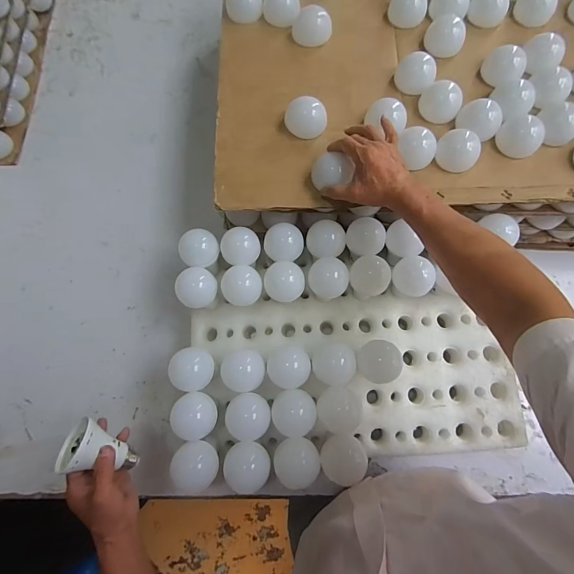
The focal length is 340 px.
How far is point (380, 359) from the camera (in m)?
0.493
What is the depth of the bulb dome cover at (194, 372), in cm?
50.5
